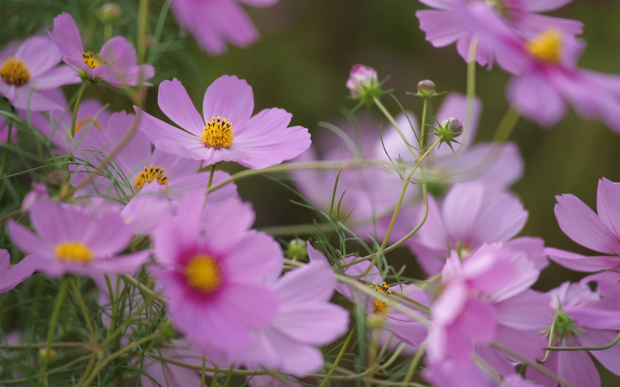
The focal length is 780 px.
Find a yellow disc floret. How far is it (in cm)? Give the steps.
Location: (203, 273)
Opposite edges: (193, 255), (212, 290)
Apparent size = sqrt((212 - 193)^2 + (290 - 255)^2) = 40 px
Physical size ≈ 1.3 cm
Depth = focal length * physical size / apparent size = 780 * 1.3 / 40 = 25.4 cm
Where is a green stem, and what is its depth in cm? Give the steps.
Location: (393, 123)
Opposite edges: (374, 96), (415, 154)
Apparent size = sqrt((415 - 374)^2 + (154 - 96)^2) = 71 px
Physical size ≈ 3.0 cm
Depth = focal length * physical size / apparent size = 780 * 3.0 / 71 = 33.0 cm
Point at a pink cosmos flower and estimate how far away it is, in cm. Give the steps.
Location: (224, 126)
Opposite edges: (136, 109), (309, 141)
Apparent size = sqrt((309 - 136)^2 + (141 - 109)^2) = 176 px
Physical size ≈ 7.4 cm
Depth = focal length * physical size / apparent size = 780 * 7.4 / 176 = 32.8 cm
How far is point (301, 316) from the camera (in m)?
0.27
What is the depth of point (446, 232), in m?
0.40
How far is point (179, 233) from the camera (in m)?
0.25
